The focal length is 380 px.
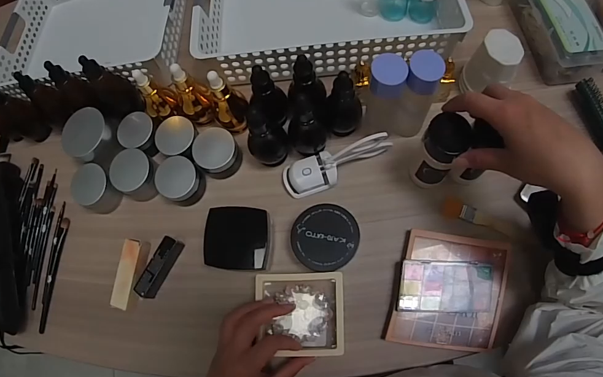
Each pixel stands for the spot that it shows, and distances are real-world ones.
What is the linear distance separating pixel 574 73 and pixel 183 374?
0.650 meters

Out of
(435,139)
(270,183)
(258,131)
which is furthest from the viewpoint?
(270,183)

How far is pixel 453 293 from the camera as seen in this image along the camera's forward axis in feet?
1.195

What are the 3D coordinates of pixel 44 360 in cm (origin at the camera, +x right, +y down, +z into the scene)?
(-86.3, 66.8, 101.6)

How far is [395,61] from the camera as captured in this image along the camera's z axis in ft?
1.043

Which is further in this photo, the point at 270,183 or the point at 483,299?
the point at 270,183

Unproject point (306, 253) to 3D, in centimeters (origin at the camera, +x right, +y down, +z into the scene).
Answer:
(0.6, 6.7, 38.3)

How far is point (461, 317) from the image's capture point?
1.187 ft

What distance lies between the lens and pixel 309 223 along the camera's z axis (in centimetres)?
38.8

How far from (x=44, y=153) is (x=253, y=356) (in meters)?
0.419

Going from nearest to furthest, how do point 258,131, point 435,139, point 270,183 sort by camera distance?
point 435,139 → point 258,131 → point 270,183

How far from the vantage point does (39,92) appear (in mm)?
393

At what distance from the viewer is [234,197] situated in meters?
0.430

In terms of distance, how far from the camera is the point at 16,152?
473 mm

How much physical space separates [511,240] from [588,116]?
21.1 cm

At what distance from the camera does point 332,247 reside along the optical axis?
0.382 m

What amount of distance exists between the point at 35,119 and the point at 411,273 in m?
0.524

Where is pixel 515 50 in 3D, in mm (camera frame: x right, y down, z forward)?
(243, -139, 352)

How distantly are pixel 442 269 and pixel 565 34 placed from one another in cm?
33.0

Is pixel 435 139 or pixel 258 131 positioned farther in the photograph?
pixel 258 131

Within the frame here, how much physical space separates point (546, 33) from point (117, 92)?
566 mm

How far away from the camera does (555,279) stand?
30.8 cm
